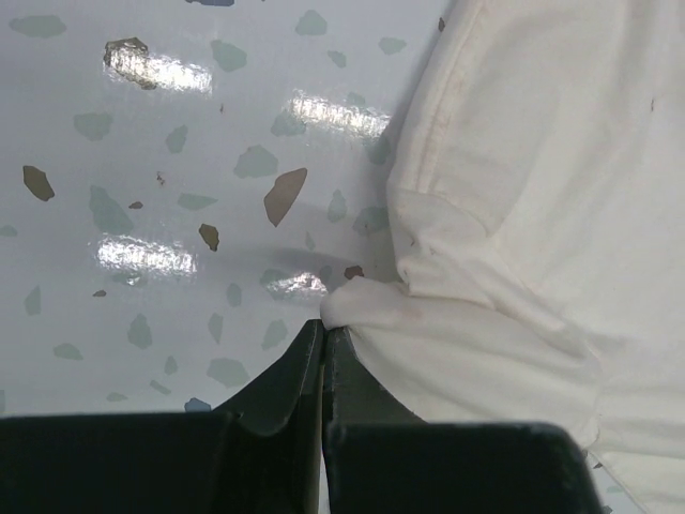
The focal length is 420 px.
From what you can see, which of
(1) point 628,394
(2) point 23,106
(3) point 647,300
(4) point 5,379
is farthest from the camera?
(1) point 628,394

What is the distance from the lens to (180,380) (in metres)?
0.196

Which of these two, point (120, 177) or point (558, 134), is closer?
point (120, 177)

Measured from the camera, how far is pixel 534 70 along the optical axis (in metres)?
0.184

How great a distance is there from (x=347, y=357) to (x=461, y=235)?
4.24 inches

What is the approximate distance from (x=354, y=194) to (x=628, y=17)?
14.6 cm

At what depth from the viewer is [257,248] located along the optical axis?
0.184 meters

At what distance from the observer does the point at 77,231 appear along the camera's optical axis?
16.6 cm

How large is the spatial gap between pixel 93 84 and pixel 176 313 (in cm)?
9.6

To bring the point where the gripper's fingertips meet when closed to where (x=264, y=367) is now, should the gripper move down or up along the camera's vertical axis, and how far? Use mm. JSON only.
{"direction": "down", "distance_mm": 28}

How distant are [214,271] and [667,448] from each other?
322 mm

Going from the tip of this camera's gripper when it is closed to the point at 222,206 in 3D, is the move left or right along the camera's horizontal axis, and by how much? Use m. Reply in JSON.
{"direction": "left", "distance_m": 0.045}

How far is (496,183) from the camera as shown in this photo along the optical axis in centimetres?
19.7

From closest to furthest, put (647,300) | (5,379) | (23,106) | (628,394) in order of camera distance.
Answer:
(23,106) → (5,379) → (647,300) → (628,394)

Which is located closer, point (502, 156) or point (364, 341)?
point (364, 341)

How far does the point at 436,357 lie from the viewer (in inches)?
7.23

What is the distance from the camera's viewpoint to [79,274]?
17.1 cm

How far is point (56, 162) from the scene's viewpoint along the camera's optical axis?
0.512 feet

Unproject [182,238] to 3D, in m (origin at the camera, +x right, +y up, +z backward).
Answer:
(-0.070, 0.009, -0.175)

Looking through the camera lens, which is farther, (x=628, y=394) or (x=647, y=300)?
(x=628, y=394)

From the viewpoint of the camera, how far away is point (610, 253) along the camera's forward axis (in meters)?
0.227

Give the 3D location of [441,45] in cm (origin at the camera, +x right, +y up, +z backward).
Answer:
(3.8, 8.9, -17.1)

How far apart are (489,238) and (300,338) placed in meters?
0.122

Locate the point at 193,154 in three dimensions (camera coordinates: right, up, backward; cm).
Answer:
(-6.2, 4.2, -16.6)

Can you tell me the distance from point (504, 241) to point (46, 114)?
0.661ft

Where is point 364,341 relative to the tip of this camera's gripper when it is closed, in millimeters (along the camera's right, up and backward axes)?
(14, -7, -13)

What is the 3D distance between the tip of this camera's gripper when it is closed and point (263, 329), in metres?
0.059
